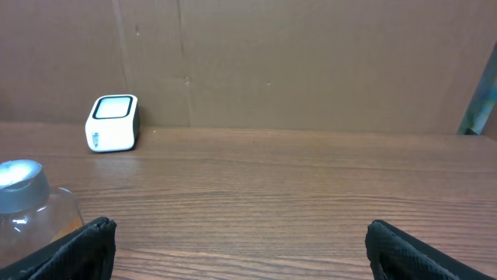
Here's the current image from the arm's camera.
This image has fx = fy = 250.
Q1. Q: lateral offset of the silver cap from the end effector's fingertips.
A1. left: 147 millimetres

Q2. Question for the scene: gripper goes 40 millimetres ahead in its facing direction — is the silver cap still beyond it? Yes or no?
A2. yes

